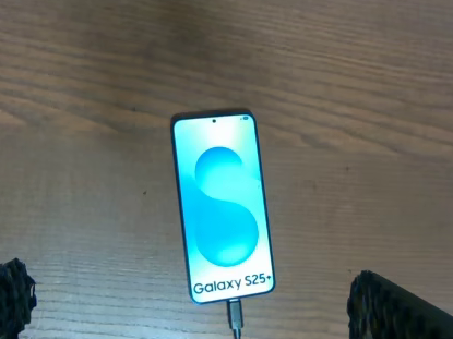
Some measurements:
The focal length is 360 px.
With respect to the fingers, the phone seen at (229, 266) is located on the right.
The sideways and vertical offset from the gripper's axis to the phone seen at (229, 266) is 1.3 inches right and 5.4 inches down.
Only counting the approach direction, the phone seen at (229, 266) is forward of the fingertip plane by 6.4 inches.
